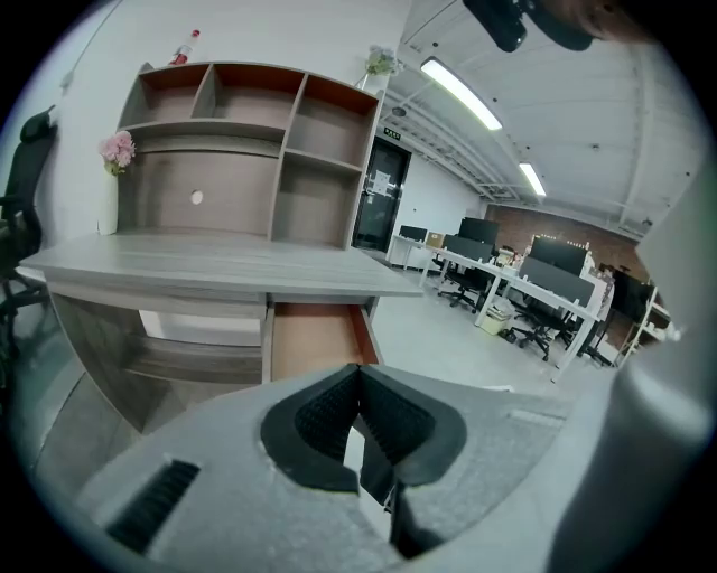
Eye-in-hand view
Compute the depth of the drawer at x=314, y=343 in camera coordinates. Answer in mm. 325 mm
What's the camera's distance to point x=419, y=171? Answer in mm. 2984 mm
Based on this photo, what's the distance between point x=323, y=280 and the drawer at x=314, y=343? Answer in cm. 13.9 cm
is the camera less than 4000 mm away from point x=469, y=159 yes
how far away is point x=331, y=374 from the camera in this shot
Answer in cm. 9.5 cm
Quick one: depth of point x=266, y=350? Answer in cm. 23.1 cm
